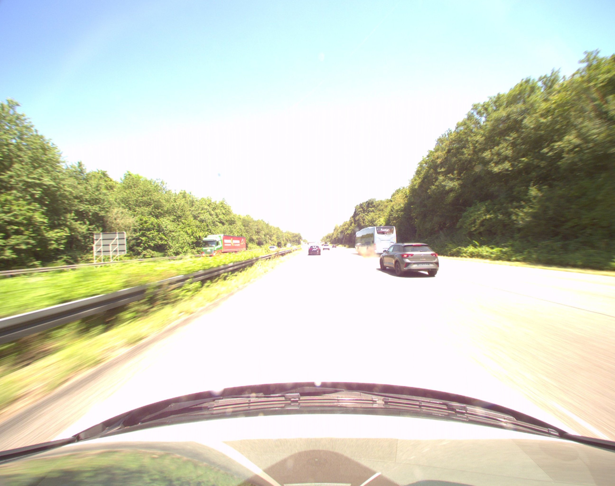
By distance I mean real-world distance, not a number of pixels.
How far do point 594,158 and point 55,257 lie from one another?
163 ft

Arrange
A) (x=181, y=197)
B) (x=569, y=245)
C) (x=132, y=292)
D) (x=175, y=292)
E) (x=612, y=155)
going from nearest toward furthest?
(x=132, y=292) → (x=175, y=292) → (x=612, y=155) → (x=569, y=245) → (x=181, y=197)

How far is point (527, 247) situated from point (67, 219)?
152 feet

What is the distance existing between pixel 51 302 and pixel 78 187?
3715 centimetres

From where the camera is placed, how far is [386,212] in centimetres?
6440

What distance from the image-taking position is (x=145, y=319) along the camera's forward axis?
188 inches

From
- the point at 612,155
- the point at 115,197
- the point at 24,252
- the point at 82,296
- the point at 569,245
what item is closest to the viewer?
the point at 82,296

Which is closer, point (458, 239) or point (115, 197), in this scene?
point (458, 239)

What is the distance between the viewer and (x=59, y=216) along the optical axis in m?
27.7

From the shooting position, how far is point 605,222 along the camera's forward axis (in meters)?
13.6

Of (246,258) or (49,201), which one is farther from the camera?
(49,201)

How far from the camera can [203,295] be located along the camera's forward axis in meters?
6.39

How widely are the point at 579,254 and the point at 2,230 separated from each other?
43092 mm

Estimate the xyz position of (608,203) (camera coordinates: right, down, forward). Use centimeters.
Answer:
(1744, -218, 1352)

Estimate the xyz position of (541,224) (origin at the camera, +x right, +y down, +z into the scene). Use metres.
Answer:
(16.82, -1.23, 16.87)

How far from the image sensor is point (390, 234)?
24213 mm

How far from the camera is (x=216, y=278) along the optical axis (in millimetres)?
8960

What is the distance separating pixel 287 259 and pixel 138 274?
62.0 feet

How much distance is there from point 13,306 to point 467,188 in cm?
3282

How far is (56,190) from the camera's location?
24.6 m

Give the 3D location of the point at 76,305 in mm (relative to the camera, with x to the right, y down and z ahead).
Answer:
(-3488, 935, 3406)

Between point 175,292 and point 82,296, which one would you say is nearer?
point 82,296

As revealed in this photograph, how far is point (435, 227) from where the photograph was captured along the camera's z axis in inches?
1417
